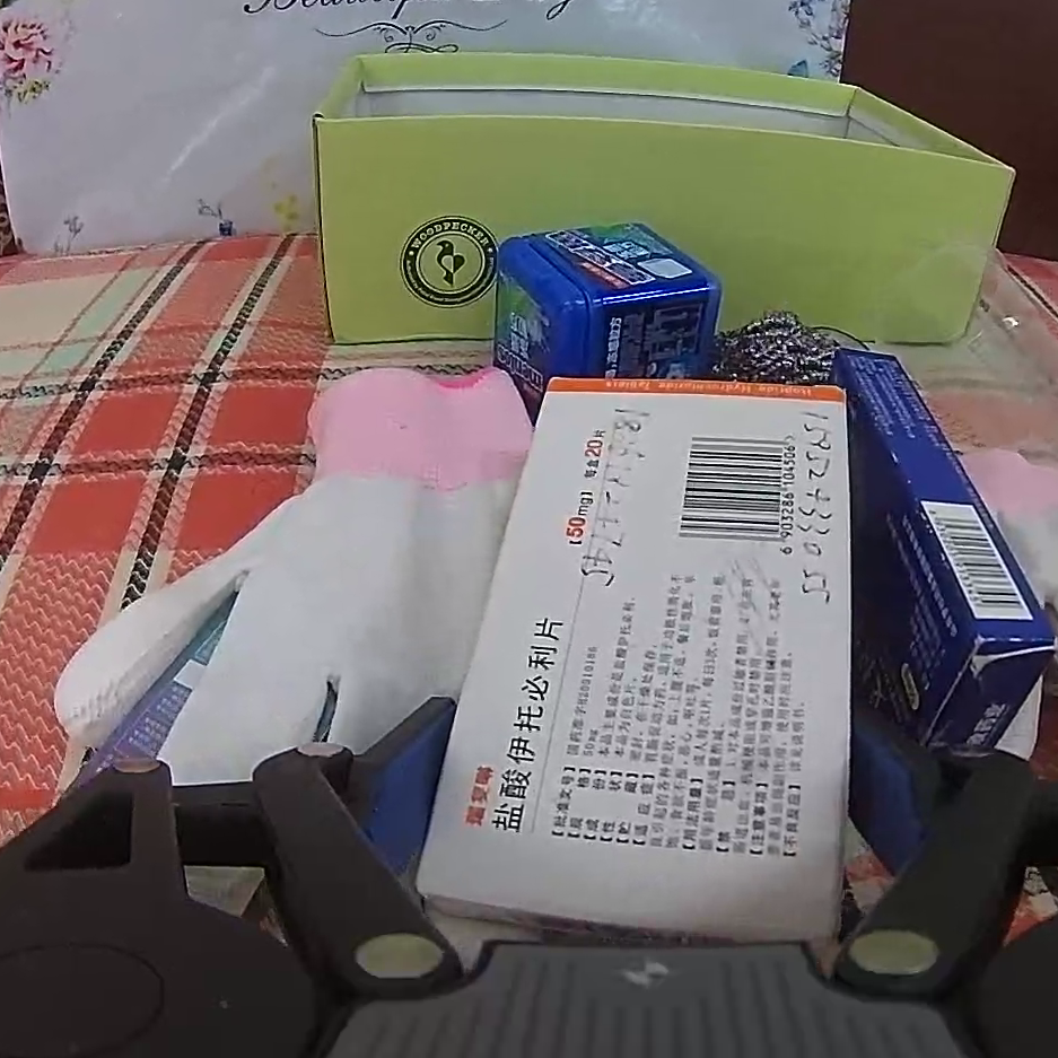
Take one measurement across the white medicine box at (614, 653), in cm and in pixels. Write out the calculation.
Real size ≈ 6.2 cm
Edge pixels: (475, 646), (850, 667)
Size in the image = √((850 - 475)² + (667 - 646)²) = 376 px
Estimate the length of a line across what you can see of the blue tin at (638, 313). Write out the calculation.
Real size ≈ 7.4 cm
Edge pixels: (494, 329), (721, 304)
Size in the image = √((721 - 494)² + (329 - 304)²) = 228 px
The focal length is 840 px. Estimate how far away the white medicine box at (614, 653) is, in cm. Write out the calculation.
Depth = focal length · real size / size in the image = 840 · 6.2 / 376 = 13.9 cm
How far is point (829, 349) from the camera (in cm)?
25.7
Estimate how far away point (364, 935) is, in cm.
6.2
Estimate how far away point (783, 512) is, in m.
0.151
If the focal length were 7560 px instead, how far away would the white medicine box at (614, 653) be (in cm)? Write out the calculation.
Depth = focal length · real size / size in the image = 7560 · 6.2 / 376 = 124.7 cm
